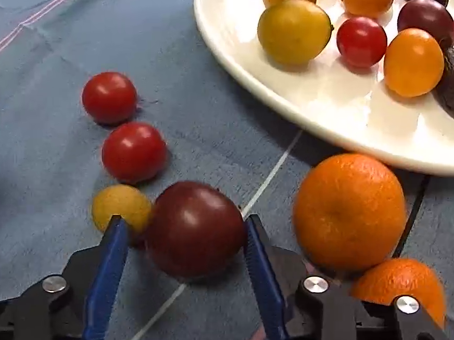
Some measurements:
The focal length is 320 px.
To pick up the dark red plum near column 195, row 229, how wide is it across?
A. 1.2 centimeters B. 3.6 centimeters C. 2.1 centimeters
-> B
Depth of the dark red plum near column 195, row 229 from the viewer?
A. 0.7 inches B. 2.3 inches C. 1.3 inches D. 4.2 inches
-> D
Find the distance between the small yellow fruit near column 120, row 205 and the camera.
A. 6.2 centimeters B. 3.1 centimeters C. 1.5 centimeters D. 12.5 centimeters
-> D
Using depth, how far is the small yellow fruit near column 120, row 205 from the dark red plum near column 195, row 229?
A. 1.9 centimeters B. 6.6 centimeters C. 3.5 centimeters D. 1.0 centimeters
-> C
